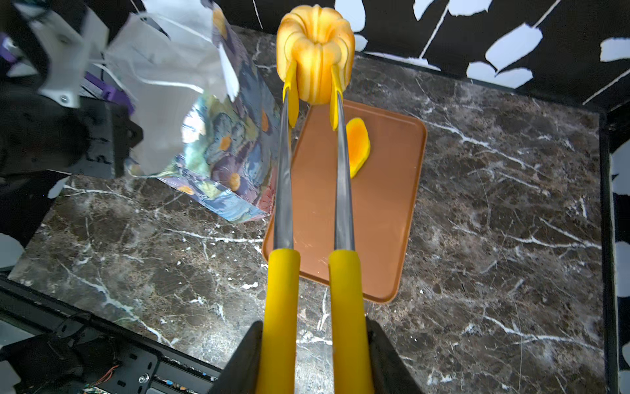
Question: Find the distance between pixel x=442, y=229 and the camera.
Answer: It's about 0.445m away.

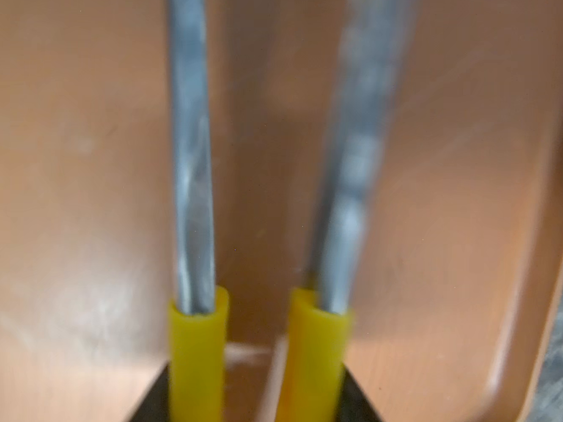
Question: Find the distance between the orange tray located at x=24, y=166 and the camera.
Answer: It's about 0.083m away.

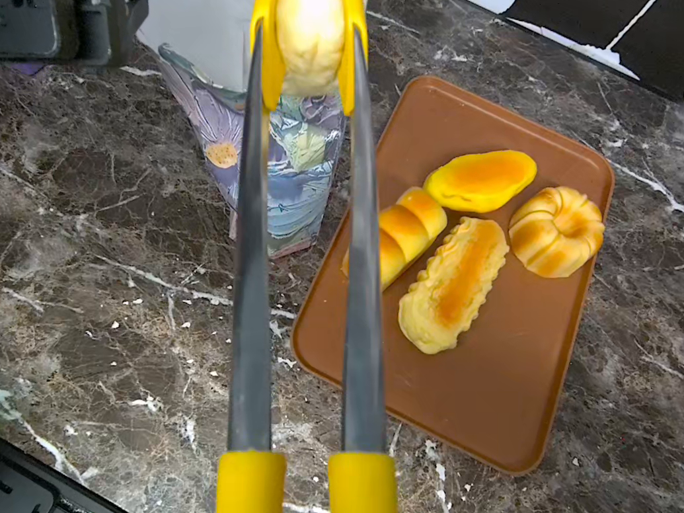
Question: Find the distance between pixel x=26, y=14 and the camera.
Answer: It's about 0.153m away.

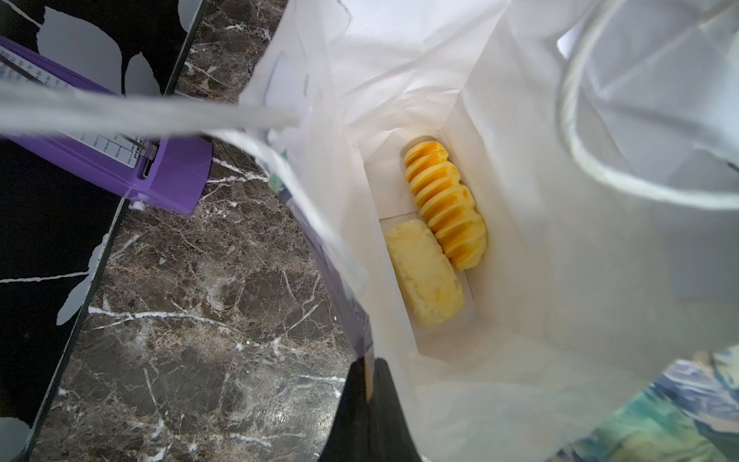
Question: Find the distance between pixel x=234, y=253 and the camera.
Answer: It's about 0.325m away.

